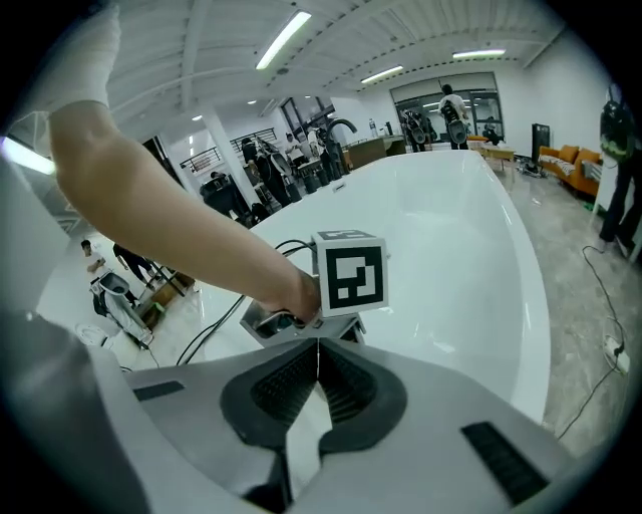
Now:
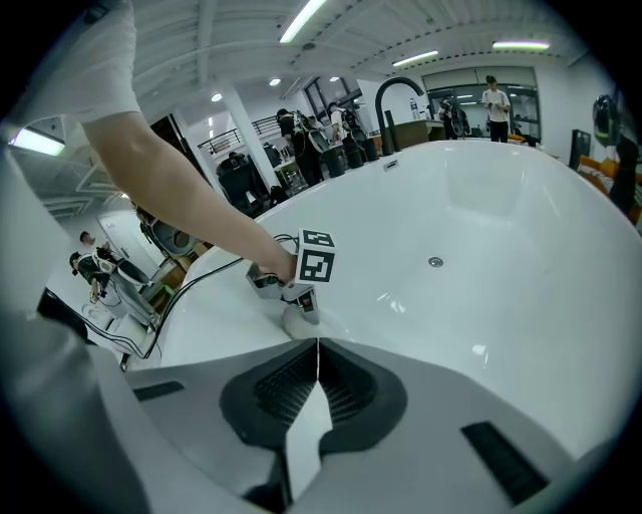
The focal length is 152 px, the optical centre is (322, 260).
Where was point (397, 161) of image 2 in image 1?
[345, 182]
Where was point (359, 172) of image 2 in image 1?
[314, 194]
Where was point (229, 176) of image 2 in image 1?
[213, 196]
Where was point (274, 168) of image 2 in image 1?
[254, 186]
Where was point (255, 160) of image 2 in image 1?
[235, 179]
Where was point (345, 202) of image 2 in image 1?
[304, 217]
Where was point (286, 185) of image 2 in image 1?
[266, 201]
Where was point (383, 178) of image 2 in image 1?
[334, 196]
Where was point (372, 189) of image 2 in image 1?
[325, 205]
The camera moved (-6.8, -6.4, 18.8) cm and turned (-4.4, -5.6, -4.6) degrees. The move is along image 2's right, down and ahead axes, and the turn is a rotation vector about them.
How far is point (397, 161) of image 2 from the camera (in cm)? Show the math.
Match in image 1: (345, 182)
Lens distortion: too large to triangulate
Depth ≈ 52.1 cm
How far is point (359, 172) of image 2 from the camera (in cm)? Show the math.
Match in image 1: (314, 194)
Lens distortion: too large to triangulate
Depth ≈ 44.2 cm
